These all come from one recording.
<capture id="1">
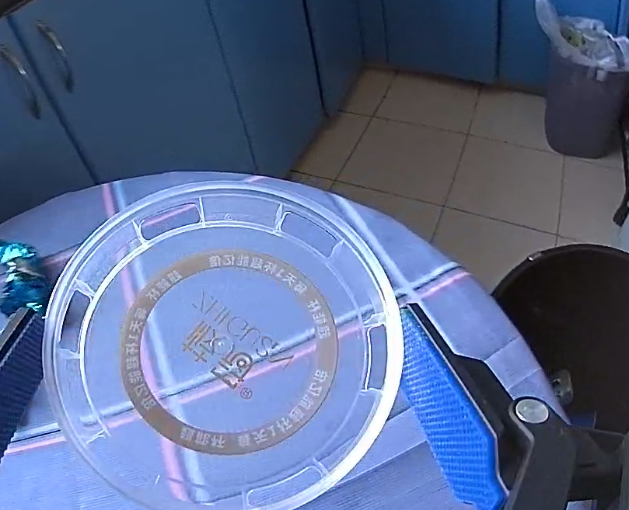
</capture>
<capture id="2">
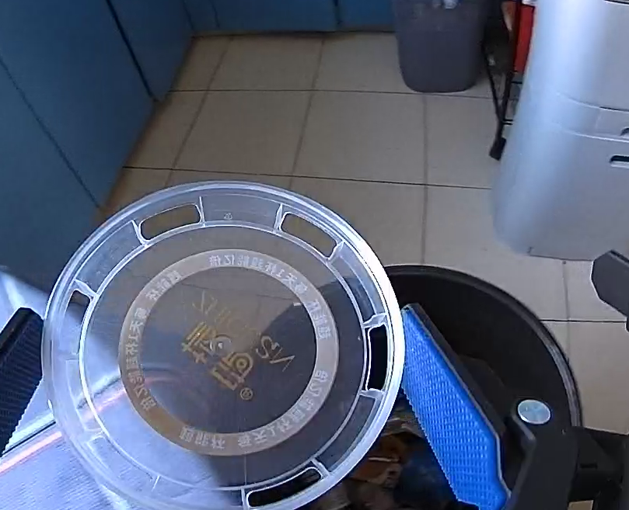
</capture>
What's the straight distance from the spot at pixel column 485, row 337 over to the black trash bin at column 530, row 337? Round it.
5 cm.

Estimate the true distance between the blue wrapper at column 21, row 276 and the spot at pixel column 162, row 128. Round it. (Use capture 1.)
51 cm.

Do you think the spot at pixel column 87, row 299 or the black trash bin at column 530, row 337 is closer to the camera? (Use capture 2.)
The spot at pixel column 87, row 299.

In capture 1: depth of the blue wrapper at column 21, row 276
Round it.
31 cm.

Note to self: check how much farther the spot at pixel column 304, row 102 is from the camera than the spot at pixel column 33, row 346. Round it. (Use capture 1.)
112 cm.

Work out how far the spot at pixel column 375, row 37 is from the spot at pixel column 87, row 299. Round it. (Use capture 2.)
138 cm.

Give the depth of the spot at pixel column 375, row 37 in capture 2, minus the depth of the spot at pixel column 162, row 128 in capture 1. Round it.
55 cm.

